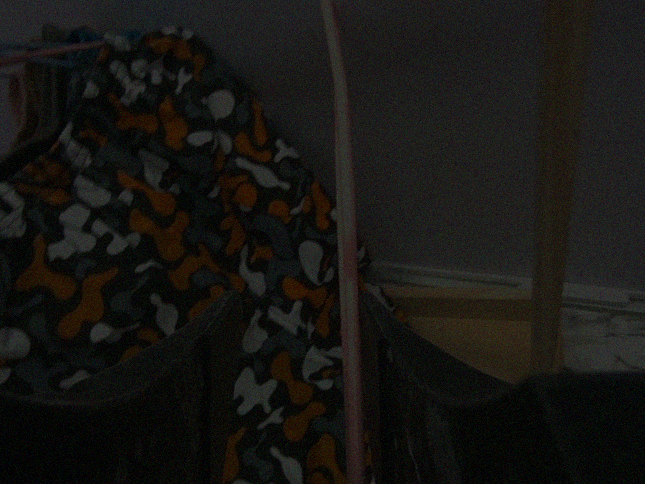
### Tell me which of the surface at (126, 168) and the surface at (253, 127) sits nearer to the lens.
The surface at (126, 168).

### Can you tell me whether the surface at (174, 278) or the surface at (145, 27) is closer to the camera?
The surface at (174, 278).

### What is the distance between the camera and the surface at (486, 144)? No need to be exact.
About 18 inches.

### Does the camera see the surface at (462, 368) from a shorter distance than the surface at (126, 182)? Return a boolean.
True

